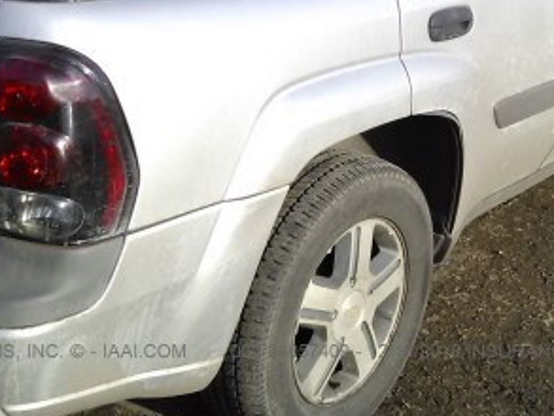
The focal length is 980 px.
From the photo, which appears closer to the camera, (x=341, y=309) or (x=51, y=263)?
(x=51, y=263)

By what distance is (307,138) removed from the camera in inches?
91.4

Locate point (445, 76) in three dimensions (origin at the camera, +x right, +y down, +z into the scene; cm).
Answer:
(47, -37, 277)

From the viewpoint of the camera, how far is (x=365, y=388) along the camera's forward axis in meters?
2.86

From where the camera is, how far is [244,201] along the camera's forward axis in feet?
7.34

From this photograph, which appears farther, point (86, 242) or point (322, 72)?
point (322, 72)

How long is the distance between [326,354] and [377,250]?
354 millimetres

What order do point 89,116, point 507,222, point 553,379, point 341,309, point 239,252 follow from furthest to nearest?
point 507,222 → point 553,379 → point 341,309 → point 239,252 → point 89,116

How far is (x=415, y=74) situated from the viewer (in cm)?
264

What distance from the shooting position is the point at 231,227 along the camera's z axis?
223cm

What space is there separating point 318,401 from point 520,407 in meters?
0.70

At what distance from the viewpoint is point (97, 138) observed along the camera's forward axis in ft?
6.38

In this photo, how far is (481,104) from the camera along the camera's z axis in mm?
2990

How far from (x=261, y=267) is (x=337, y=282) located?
0.35 metres

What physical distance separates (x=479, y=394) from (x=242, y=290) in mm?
1096

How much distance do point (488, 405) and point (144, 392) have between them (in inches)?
47.5

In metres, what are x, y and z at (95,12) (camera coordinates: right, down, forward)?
(-0.37, -0.39, 1.95)

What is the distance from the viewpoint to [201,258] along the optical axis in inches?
86.7

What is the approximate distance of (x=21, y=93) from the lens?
1.90 meters

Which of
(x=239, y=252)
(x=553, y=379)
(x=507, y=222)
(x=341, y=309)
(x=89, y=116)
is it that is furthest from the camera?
(x=507, y=222)

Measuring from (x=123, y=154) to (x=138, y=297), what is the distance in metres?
0.33

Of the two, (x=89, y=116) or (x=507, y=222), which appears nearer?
(x=89, y=116)

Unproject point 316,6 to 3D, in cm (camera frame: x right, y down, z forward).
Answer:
(10, -49, 236)
